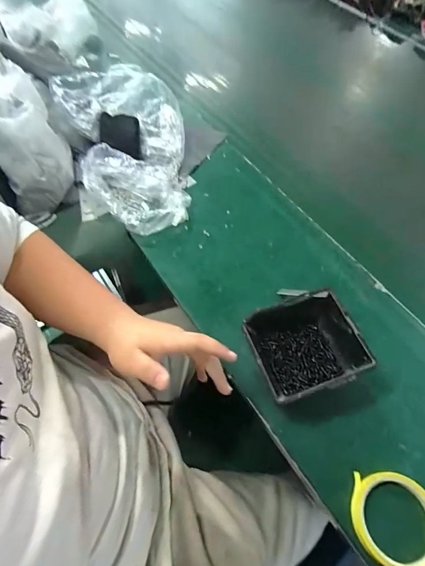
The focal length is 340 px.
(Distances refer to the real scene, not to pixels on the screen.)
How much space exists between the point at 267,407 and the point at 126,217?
366 millimetres

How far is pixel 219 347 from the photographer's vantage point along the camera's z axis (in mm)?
357

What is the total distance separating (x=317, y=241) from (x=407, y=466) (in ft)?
1.14

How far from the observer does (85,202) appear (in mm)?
584

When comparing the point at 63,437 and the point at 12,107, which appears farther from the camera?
the point at 12,107

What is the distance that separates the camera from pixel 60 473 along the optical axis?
0.28m

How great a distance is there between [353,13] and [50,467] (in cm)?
162.7

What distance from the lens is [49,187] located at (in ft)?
1.75

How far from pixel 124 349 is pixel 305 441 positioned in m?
0.25

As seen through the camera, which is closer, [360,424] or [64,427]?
[64,427]

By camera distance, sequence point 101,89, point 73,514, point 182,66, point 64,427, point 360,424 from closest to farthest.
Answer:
point 73,514, point 64,427, point 360,424, point 101,89, point 182,66

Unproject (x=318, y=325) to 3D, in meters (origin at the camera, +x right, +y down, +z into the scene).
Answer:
(0.150, 0.060, 0.478)

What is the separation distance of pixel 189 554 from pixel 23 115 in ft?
2.17

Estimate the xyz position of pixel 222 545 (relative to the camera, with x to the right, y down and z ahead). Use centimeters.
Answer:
(1.4, 36.0, 46.4)

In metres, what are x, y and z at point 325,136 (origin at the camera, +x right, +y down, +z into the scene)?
(0.508, -0.657, 1.518)

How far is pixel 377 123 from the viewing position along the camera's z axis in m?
1.23

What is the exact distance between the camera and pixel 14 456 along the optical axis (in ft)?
0.83

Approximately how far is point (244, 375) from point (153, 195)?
1.127ft

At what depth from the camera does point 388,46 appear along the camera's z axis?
1.13m

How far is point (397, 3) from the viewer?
1107 millimetres

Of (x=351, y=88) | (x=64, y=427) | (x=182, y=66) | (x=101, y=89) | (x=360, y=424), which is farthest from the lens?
(x=351, y=88)

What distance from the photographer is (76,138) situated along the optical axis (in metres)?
0.64

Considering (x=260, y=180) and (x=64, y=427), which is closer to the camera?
(x=64, y=427)
